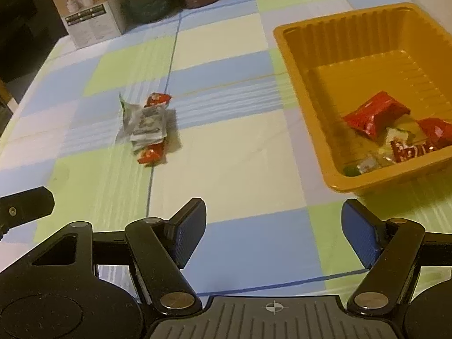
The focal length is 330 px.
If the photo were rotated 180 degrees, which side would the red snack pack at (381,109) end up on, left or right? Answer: left
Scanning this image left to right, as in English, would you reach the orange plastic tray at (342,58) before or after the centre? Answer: after
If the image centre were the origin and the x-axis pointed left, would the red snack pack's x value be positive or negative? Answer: negative
